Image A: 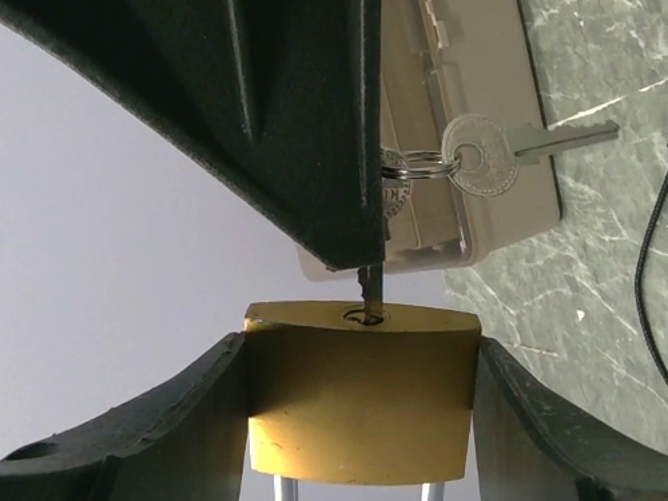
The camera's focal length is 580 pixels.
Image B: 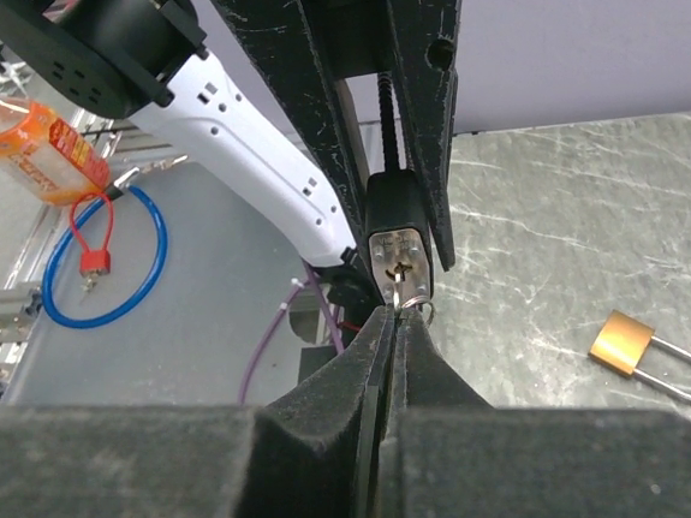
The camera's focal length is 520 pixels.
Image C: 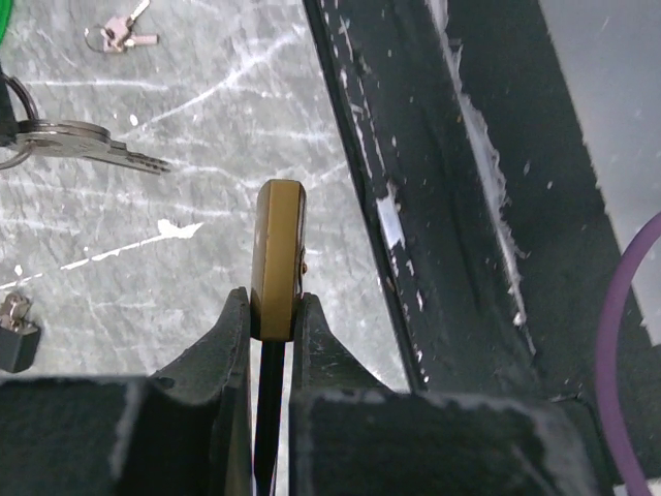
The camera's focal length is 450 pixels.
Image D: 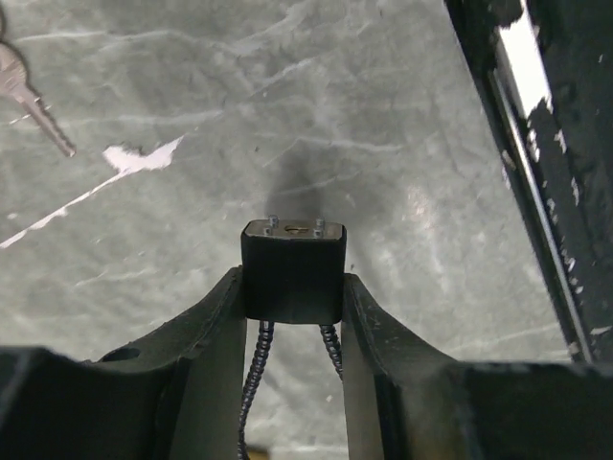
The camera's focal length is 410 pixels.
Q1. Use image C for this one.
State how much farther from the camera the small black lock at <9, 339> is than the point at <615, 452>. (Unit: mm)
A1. 48 mm

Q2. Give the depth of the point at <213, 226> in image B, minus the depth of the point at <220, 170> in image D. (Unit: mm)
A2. 578 mm

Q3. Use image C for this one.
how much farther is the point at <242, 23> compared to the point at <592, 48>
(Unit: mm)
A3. 38 mm

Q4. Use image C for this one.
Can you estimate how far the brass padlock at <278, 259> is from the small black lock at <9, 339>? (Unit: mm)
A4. 273 mm

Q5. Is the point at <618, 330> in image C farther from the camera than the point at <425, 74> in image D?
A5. yes

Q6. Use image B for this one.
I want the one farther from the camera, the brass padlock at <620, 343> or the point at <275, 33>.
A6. the brass padlock at <620, 343>

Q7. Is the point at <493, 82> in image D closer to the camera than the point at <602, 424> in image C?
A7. yes

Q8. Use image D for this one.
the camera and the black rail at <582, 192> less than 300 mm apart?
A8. yes

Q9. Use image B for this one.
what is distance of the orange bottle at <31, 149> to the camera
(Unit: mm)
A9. 733 mm

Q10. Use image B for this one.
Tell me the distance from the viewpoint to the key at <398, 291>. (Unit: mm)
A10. 158 mm

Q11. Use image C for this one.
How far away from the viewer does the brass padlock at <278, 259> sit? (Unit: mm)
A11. 125 mm

